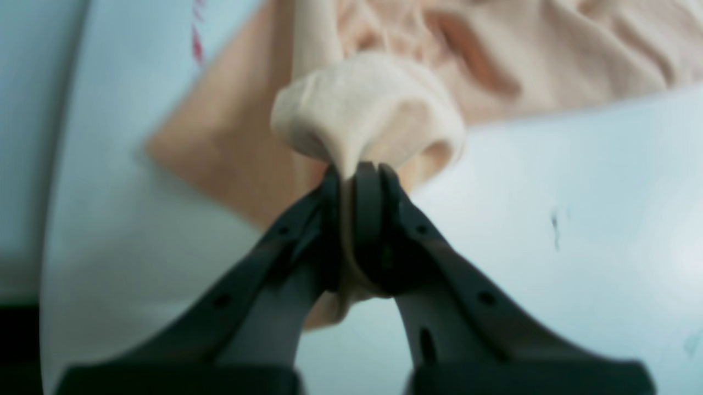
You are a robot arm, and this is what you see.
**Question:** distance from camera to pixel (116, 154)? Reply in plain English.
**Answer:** 285 mm, roughly.

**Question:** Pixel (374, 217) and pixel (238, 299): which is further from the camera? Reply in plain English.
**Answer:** The more distant is pixel (374, 217).

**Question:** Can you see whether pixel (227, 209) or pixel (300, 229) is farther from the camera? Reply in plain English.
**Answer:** Pixel (227, 209) lies farther out.

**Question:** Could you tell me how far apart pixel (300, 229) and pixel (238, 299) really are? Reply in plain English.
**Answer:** I'd say 28 mm.

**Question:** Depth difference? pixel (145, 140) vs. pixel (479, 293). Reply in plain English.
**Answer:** About 214 mm.

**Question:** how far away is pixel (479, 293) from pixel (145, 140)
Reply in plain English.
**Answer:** About 320 mm.

